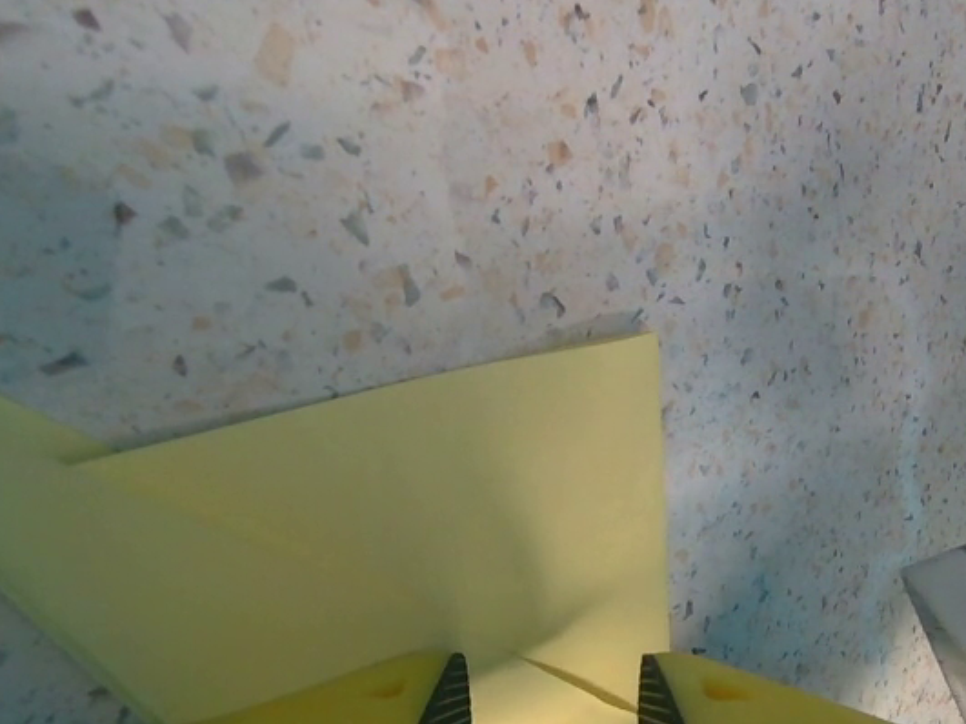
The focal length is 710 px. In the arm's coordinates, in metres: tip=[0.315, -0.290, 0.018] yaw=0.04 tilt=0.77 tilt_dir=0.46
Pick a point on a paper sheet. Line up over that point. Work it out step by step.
Paper sheet: pixel (415, 519)
Where the gripper would land: (510, 658)
Error right in the image ≈ -0.015 m
Error up in the image ≈ 0.024 m
Image right, in the arm's axes = (cos(yaw), sin(yaw)) = (cos(0.04), sin(0.04)) = (0.999, 0.040)
Image up, in the arm's axes = (-sin(yaw), cos(yaw)) = (-0.040, 0.999)
Move = error right × image right + error up × image up = -0.015 × (0.999, 0.040) + 0.024 × (-0.040, 0.999) = (-0.016, 0.023) m
New position = tip + move = (0.315, -0.290) + (-0.016, 0.023) = (0.299, -0.267) m
Length of the move = √((-0.016)² + 0.023²) = 0.028 m
Lined up already (within 0.02 m)? 0.028 ≥ 0.02, so no
